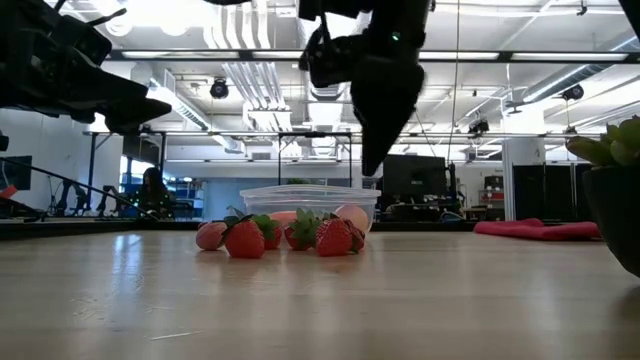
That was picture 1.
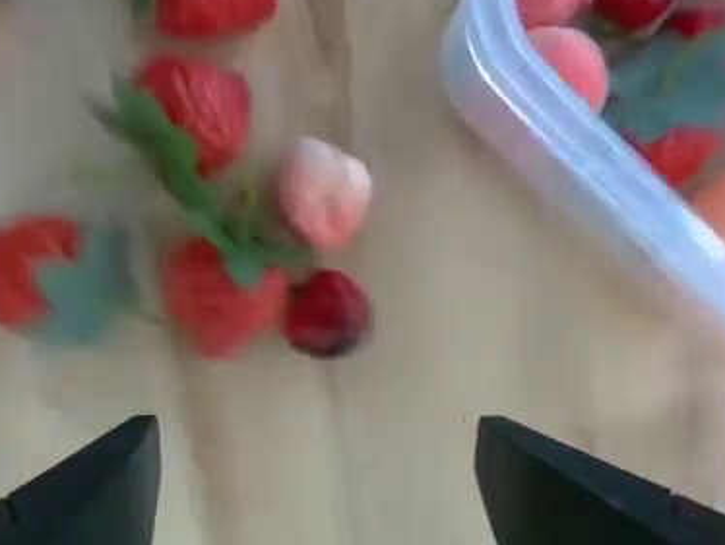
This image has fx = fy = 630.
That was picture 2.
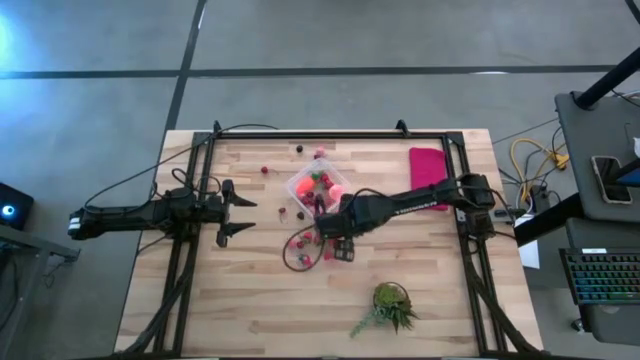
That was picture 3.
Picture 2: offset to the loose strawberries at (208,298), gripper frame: Left 28 millimeters, up 10 millimeters and forward 55 millimeters.
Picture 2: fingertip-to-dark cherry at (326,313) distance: 67 millimeters.
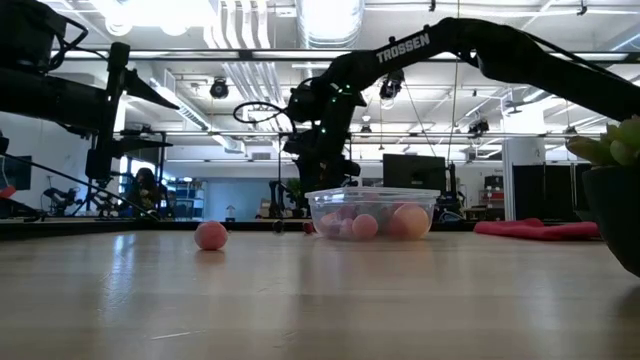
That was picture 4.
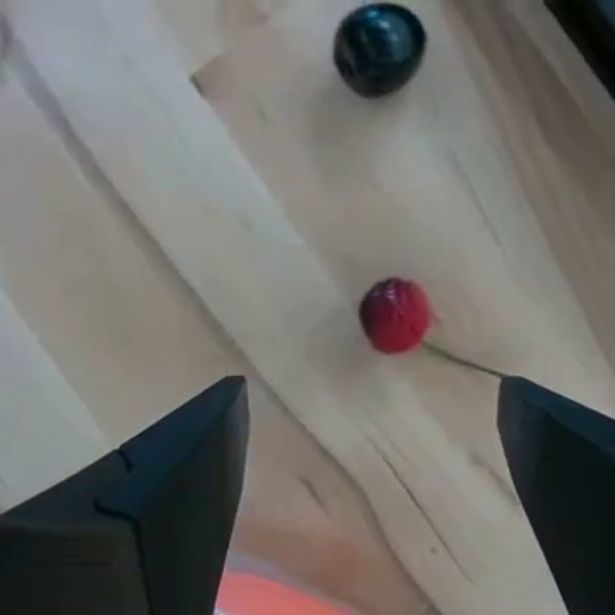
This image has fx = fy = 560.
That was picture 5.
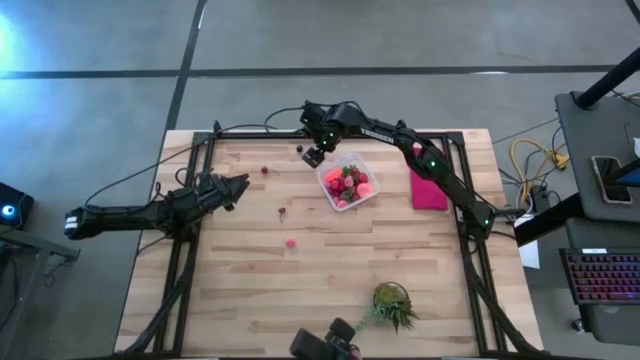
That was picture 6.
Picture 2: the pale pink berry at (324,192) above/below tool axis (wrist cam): Up 34 millimeters.
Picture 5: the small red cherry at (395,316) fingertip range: 47 millimeters.
